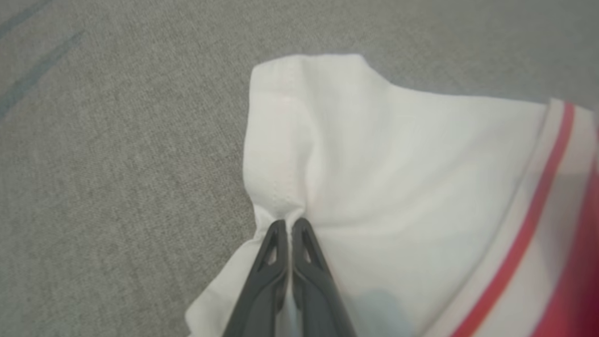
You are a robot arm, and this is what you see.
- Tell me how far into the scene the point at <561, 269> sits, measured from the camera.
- About 8.6 centimetres
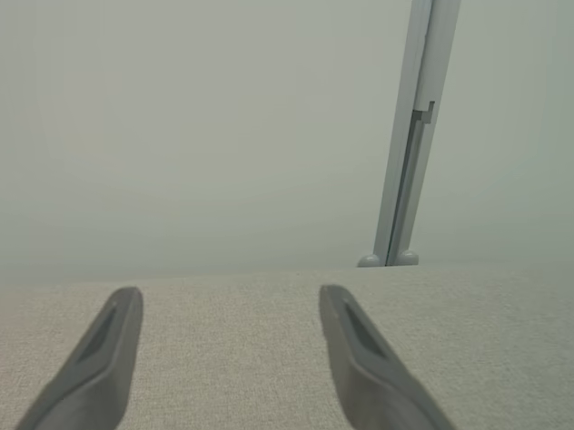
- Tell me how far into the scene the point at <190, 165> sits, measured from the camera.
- About 69.0 centimetres
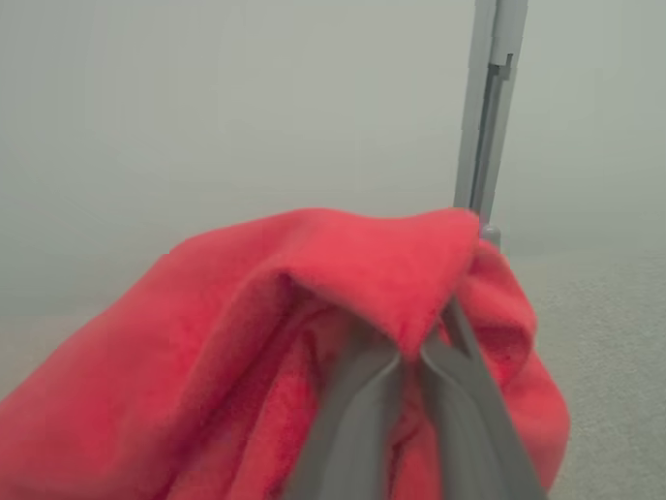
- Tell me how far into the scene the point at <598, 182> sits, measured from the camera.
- About 72.2 centimetres
